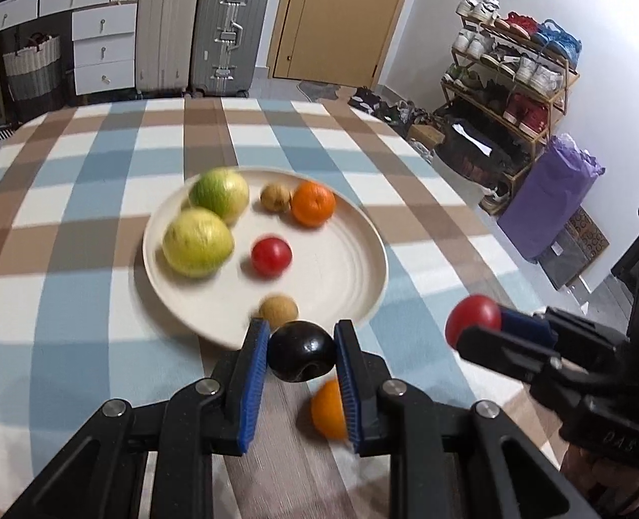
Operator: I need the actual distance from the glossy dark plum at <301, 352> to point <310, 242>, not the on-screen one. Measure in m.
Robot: about 0.178 m
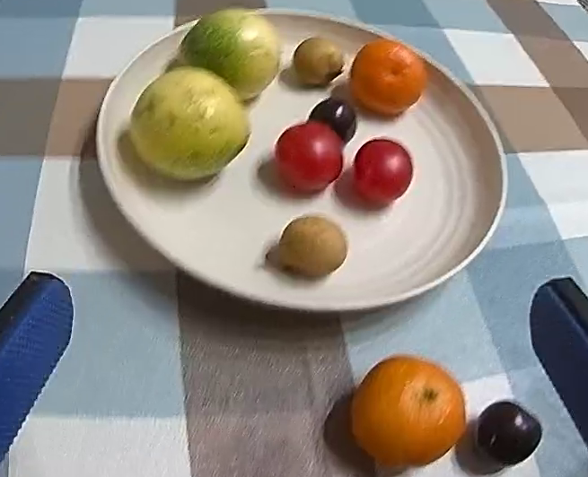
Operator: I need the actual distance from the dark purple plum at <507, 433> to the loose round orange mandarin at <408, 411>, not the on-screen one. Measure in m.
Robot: about 0.045 m
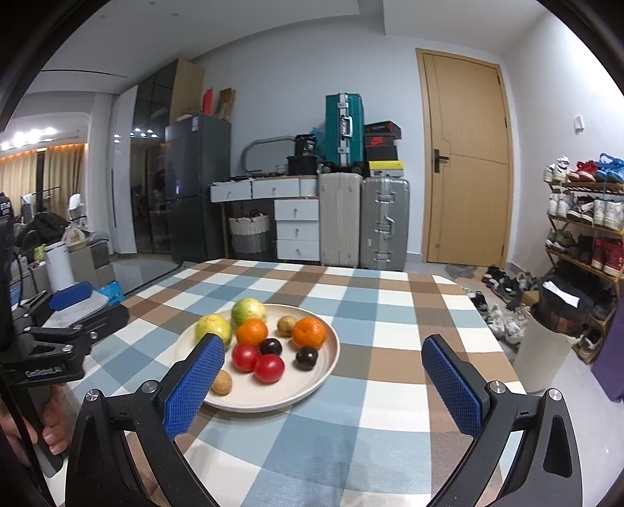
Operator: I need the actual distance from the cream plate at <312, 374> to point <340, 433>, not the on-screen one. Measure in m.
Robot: about 0.080 m
